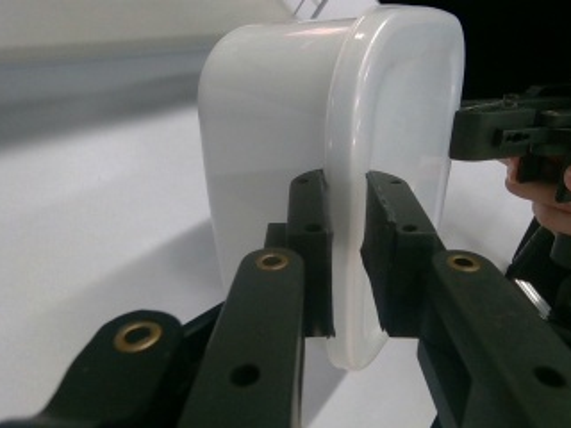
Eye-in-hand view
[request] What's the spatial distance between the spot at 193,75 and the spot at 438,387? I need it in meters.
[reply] Roughly 0.253 meters
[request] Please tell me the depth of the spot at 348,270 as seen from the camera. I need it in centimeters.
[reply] Roughly 12.9 centimeters
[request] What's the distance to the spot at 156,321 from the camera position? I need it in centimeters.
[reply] Roughly 6.5 centimeters
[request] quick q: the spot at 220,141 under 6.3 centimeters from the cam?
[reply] No
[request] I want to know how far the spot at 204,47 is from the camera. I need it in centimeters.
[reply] Roughly 28.6 centimeters
